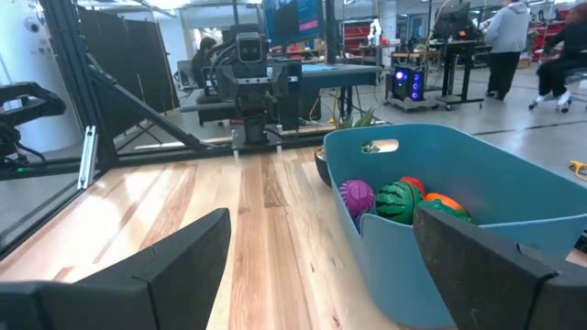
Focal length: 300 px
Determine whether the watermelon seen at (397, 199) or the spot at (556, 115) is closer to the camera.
watermelon seen at (397, 199)
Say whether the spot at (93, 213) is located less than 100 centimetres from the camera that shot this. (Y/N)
Y
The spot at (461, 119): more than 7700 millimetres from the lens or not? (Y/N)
N
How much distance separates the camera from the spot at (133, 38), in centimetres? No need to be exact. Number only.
396
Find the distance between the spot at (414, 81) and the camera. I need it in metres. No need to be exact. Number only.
4.27
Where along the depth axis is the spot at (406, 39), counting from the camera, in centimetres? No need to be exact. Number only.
451
